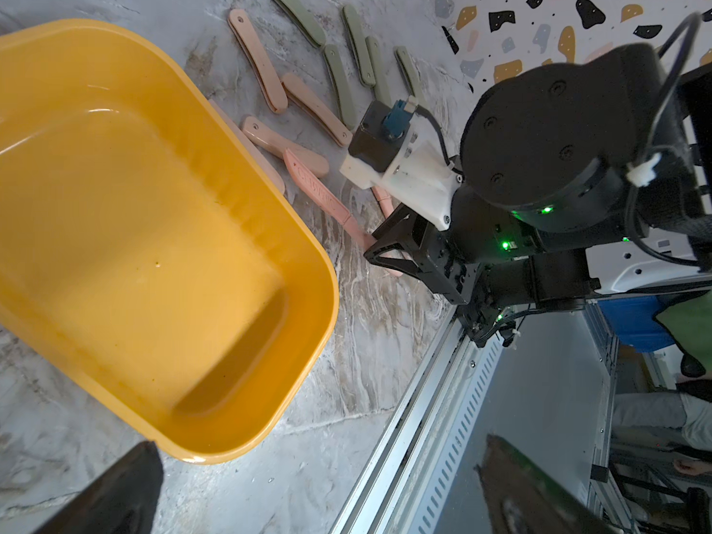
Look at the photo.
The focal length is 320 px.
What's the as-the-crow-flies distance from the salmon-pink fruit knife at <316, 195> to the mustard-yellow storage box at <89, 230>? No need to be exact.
roughly 18cm

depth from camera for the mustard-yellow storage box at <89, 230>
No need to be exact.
roughly 20cm

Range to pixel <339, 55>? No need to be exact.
roughly 40cm

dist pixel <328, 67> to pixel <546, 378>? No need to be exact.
roughly 62cm

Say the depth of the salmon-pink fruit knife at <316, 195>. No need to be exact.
roughly 31cm

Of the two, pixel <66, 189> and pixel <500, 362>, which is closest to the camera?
pixel <66, 189>

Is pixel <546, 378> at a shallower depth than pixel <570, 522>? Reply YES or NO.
NO

